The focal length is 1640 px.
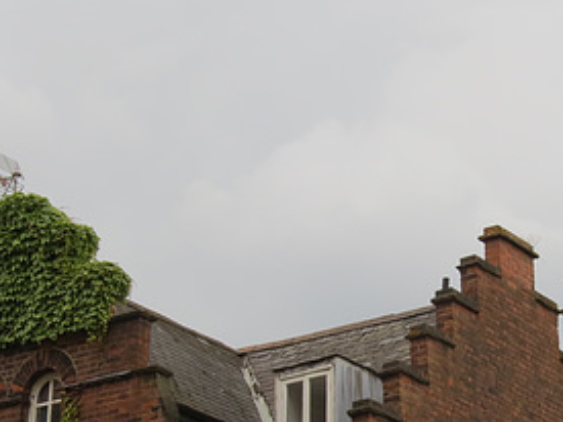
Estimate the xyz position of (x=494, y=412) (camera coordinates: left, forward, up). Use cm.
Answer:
(-299, 2294, -284)

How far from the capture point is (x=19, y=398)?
2315 centimetres

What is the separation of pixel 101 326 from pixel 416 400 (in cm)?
445

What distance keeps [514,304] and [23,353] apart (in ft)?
23.3

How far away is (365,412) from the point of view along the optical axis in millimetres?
20673

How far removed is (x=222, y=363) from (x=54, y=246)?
319 cm

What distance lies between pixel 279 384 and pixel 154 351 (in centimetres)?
199

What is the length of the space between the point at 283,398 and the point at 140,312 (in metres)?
2.29

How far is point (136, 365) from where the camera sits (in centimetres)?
2208

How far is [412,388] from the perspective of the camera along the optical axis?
21.5 meters

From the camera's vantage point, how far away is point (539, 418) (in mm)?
23835

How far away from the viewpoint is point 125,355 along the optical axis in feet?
72.9

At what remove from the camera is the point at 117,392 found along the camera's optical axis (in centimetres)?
2207

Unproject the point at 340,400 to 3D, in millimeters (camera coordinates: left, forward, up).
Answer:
(-792, 21977, -2539)

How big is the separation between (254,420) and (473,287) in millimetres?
3766

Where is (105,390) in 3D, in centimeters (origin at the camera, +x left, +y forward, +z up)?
(237, 2224, -241)

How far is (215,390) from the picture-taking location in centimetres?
2380

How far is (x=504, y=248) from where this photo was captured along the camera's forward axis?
23924 millimetres
